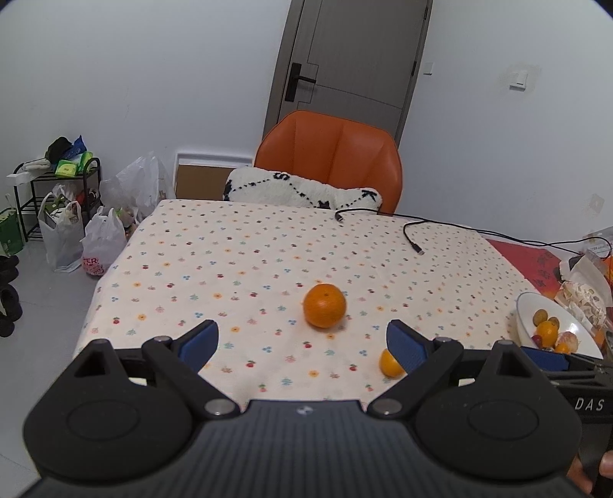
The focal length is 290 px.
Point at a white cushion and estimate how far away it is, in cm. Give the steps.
Location: (299, 189)
Endpoints: (226, 182), (381, 196)
Size in the image = √((381 − 226)² + (196 − 182)²) = 156 px
Actual size ≈ 47.8 cm
Distance = focal length × actual size ÷ size in the image = 290 × 47.8 ÷ 156 = 88.9 cm
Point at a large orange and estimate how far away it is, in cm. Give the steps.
Location: (325, 305)
Endpoints: (324, 283), (324, 330)
Size in the image = 330 − 283 = 47 px
Actual size ≈ 4.5 cm
Distance = focal length × actual size ÷ size in the image = 290 × 4.5 ÷ 47 = 27.8 cm
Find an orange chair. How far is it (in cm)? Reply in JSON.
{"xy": [329, 153], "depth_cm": 92.4}
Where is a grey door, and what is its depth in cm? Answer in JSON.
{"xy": [353, 64], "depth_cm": 141.3}
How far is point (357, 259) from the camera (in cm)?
40.1
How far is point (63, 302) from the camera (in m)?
1.009
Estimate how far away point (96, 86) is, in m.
1.099
